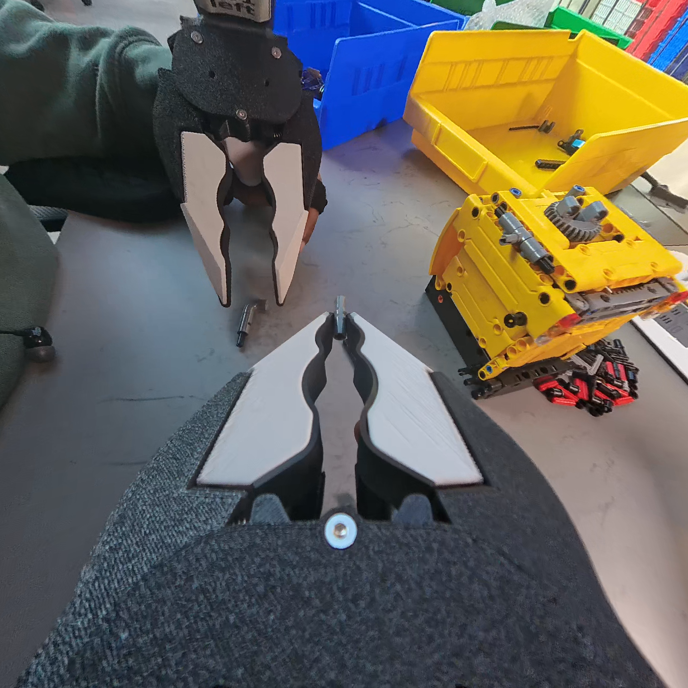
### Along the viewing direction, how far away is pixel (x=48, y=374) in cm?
17.7 centimetres

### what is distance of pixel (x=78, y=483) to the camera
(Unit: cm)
15.1 centimetres

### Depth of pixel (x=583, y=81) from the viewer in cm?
41.4 centimetres

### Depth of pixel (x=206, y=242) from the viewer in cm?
17.8 centimetres

